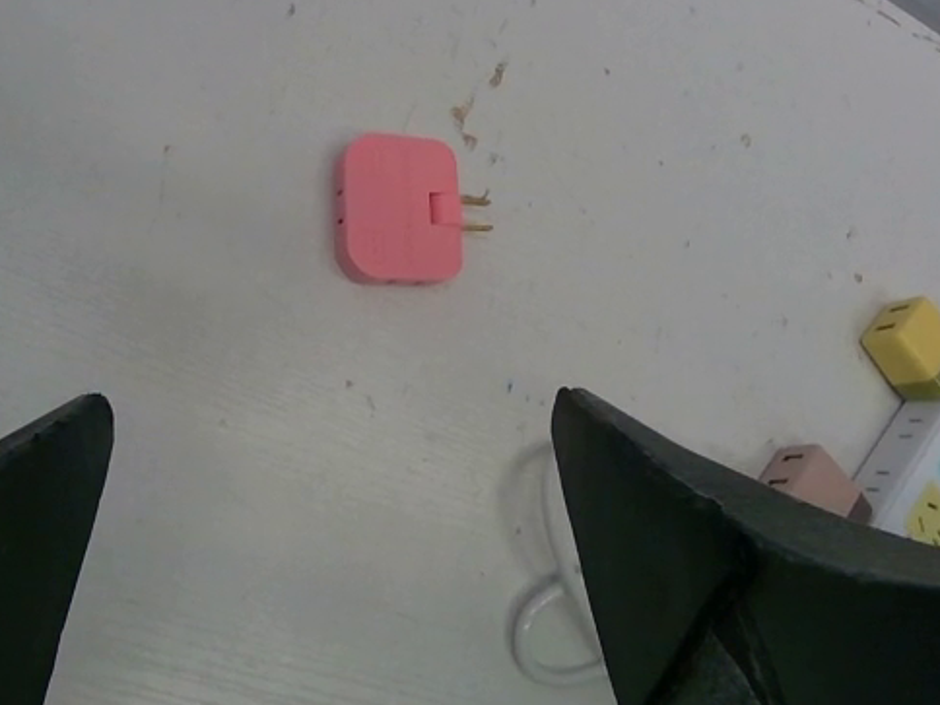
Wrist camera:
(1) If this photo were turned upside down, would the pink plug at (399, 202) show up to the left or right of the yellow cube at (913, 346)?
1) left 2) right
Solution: 2)
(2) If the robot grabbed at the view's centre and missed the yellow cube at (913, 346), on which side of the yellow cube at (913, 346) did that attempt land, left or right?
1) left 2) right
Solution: 1)
